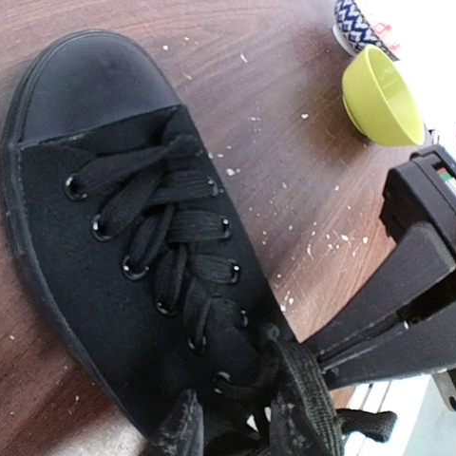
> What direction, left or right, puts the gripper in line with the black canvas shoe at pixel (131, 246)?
left
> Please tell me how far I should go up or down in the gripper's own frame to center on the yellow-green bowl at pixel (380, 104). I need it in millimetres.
up 92 mm
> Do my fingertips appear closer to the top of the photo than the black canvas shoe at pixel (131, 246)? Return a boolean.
false
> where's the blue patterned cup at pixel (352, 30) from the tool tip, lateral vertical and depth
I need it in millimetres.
right 131 mm, up 178 mm, forward 300 mm
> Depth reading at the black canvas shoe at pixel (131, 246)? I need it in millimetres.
99 mm
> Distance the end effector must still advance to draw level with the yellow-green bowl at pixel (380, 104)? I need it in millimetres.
207 mm
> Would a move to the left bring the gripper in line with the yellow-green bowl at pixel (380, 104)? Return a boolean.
false
